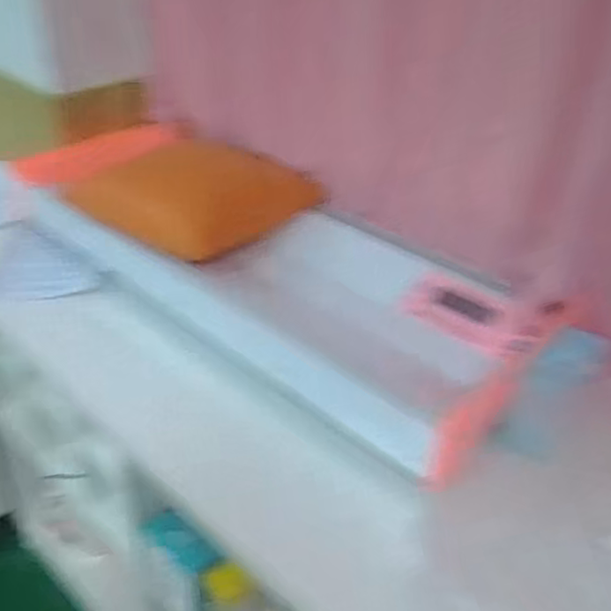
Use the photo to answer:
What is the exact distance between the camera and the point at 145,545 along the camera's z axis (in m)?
1.085

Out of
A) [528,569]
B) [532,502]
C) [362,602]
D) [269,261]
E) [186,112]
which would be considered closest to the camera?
[362,602]

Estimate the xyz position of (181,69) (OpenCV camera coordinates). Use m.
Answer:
(-0.238, -0.453, 1.271)

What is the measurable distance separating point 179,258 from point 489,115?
22.96 inches

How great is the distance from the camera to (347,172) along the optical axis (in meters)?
1.215

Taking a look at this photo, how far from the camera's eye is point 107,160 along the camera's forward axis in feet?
4.231

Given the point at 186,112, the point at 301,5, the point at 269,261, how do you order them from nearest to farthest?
the point at 301,5 < the point at 269,261 < the point at 186,112

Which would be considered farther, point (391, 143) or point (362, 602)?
point (391, 143)

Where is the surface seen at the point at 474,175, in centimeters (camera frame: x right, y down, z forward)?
(26.3, -20.2, 104.4)

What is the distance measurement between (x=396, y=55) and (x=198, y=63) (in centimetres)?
39.4

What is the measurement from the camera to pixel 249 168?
1.221 m

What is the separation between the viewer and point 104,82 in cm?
132.6

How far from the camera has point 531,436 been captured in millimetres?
920

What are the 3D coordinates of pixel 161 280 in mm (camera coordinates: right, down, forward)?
(-260, -45, 1198)

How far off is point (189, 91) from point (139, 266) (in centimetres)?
36.1

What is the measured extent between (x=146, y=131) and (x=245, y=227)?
0.295m

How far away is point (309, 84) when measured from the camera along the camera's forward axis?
1164 mm

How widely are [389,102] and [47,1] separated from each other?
2.353 ft

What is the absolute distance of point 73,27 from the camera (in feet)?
4.271

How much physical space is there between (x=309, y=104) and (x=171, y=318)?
0.450m

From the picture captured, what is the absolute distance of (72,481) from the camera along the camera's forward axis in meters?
1.376

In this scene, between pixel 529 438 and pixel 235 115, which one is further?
pixel 235 115
